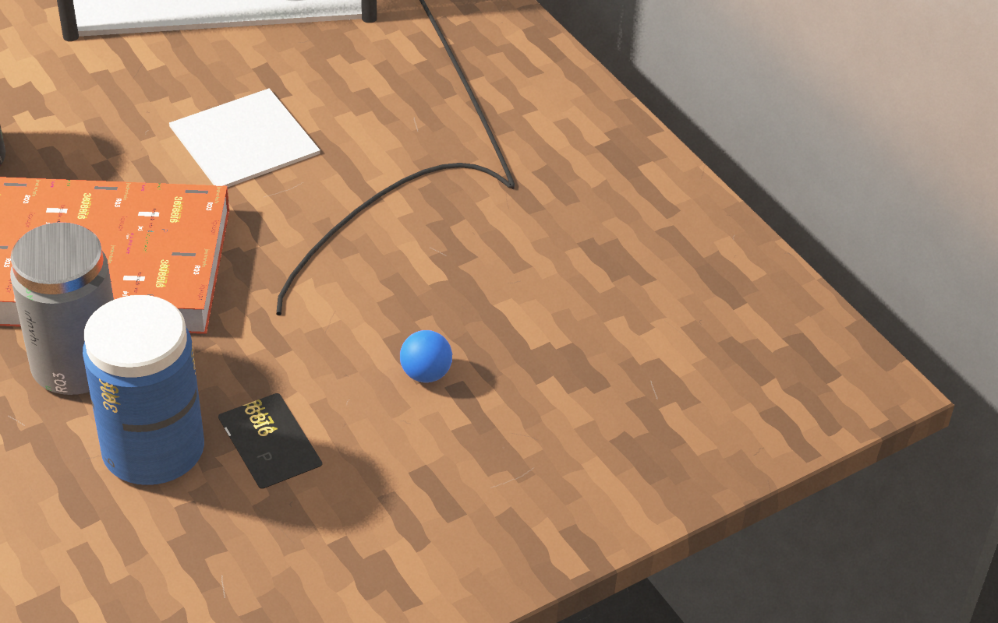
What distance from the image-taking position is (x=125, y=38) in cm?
185.8

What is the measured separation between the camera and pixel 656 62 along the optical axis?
1.941 meters

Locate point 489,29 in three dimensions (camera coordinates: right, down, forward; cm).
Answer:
(-1.0, -28.0, 188.5)

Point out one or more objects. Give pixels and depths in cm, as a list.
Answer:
- jar [143,389]: 138.3 cm

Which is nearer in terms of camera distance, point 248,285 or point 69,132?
point 248,285

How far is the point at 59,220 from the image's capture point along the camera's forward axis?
163.0cm

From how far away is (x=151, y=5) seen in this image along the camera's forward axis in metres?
1.888

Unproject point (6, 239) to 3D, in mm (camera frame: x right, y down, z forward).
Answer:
(-418, -61, 1611)

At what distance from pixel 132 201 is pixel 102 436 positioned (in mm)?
284

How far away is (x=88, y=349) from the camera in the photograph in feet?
4.528

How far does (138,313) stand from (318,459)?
19.0 cm

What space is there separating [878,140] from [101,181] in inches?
26.87

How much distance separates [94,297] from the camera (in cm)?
146.4

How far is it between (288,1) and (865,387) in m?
0.718

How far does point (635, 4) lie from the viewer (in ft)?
6.347

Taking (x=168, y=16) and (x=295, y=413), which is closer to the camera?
(x=295, y=413)

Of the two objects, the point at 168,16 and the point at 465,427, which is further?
the point at 168,16

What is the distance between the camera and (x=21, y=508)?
1447 mm
